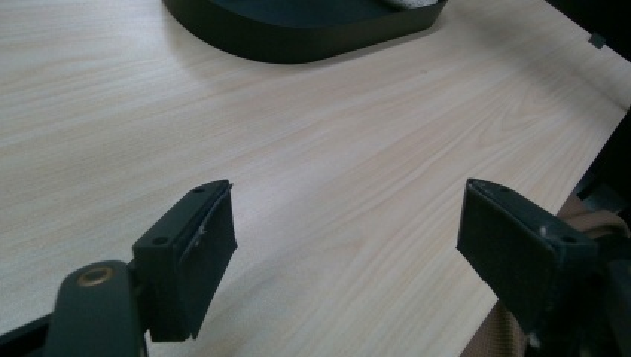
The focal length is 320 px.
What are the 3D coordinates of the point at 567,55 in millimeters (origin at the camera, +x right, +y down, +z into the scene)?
(319, -156, 406)

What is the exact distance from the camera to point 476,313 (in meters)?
0.170

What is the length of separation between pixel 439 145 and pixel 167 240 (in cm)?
20.9

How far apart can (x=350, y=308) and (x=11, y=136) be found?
0.573ft

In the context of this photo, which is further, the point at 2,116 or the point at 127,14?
the point at 127,14

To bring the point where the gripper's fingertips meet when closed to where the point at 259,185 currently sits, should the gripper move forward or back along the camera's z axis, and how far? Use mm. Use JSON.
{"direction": "forward", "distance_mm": 58}

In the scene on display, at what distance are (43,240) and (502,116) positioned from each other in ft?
1.055

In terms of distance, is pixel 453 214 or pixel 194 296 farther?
pixel 453 214

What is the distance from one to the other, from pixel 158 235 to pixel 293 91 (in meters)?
0.166

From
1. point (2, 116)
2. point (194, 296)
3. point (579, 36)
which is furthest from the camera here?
point (579, 36)

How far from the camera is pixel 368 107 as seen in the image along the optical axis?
23.2 cm

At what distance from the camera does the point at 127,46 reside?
7.62 inches

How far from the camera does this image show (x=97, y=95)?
0.170 meters

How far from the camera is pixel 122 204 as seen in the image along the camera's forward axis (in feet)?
0.476

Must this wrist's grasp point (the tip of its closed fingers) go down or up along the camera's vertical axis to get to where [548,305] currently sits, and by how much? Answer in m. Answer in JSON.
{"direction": "down", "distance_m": 0.020}

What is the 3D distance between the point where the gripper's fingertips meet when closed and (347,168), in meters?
0.084

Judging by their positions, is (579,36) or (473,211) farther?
(579,36)

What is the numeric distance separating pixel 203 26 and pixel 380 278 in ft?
0.617

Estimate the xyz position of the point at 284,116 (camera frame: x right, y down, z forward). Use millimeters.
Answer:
(-19, -39, 203)

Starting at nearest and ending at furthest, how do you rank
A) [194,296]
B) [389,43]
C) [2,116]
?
[194,296]
[2,116]
[389,43]

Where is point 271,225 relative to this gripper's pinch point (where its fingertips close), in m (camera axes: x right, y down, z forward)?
(-0.032, 0.016, 0.048)

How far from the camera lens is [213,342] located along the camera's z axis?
0.418 ft

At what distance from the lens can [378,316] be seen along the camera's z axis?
0.503 feet

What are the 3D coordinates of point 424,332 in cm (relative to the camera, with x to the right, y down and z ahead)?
(5.3, 7.4, 15.6)

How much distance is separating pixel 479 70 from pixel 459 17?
0.314 feet

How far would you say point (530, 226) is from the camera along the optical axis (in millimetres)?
72

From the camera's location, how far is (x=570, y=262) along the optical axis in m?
0.065
